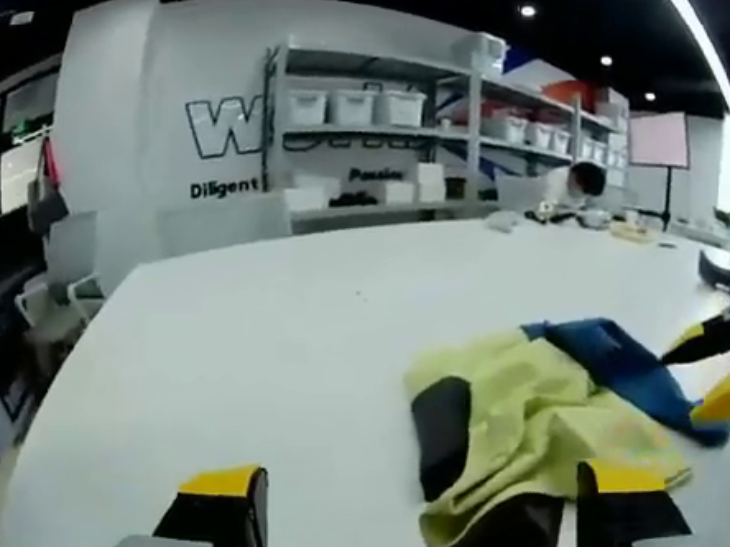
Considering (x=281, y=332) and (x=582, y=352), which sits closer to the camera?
(x=582, y=352)

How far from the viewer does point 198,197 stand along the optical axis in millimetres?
2375

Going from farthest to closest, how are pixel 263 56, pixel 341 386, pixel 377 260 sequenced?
pixel 263 56
pixel 377 260
pixel 341 386

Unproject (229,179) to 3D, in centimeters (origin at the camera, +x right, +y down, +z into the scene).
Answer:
(-104.6, -72.3, 246.2)

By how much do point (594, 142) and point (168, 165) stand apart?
440.2cm

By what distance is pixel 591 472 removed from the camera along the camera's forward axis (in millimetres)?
78

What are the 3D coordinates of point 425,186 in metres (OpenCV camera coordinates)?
(0.443, -0.675, 2.599)

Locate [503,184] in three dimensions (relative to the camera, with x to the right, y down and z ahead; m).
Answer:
(1.004, -0.682, 2.390)

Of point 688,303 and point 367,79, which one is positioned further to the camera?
point 367,79

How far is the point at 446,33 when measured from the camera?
2.93 m

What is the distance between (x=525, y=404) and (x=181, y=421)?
281 mm

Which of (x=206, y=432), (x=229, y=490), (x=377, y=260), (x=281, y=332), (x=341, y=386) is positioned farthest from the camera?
(x=377, y=260)

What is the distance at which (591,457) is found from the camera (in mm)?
149

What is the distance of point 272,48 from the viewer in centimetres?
232.2

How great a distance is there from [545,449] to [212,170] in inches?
106.79

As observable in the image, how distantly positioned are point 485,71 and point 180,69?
2.50 meters

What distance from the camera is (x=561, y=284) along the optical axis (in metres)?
0.56

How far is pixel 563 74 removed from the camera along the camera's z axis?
385.1 cm

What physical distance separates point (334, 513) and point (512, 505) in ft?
0.35

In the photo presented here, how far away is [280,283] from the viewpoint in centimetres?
62.6

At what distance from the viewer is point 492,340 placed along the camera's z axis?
14.03 inches

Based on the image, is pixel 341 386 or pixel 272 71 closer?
pixel 341 386

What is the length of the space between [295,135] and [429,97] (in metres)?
1.44
